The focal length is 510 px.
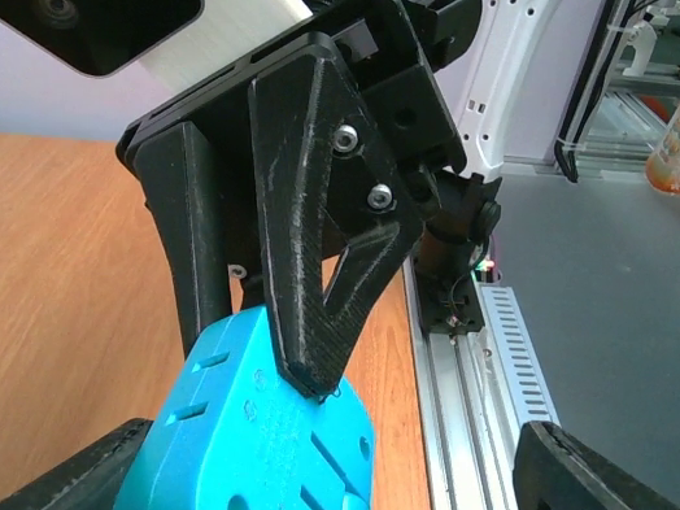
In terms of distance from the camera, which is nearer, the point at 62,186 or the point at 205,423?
the point at 205,423

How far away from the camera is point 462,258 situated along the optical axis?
0.567 m

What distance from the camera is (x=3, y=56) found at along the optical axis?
0.750 m

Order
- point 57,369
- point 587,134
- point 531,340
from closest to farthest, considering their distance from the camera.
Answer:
point 57,369
point 531,340
point 587,134

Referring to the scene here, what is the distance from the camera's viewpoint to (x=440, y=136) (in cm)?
15.3

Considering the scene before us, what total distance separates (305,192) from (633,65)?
1399 millimetres

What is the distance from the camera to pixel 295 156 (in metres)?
0.115

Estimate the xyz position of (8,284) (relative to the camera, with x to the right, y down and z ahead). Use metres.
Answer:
(-0.361, 0.033, 0.546)

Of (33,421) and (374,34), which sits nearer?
(374,34)

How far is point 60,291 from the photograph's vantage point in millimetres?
546

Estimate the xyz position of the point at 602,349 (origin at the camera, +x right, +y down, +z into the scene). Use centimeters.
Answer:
(28.5, 10.3, 54.4)

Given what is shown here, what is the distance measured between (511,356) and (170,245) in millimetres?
471

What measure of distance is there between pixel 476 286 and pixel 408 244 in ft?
1.577

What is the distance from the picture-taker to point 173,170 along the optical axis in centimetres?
13.3

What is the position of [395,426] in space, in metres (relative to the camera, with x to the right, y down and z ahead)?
(0.050, 0.155, 0.455)

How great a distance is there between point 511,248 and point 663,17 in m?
0.903

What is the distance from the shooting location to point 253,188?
6.03 inches

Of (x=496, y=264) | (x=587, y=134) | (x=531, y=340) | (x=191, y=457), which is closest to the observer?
(x=191, y=457)

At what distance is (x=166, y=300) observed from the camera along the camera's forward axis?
0.550 m

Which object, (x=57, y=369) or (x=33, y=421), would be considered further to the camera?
(x=57, y=369)

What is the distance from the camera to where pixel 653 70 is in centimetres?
126.8

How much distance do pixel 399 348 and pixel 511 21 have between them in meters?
0.319

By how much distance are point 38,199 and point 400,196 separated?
2.206 ft
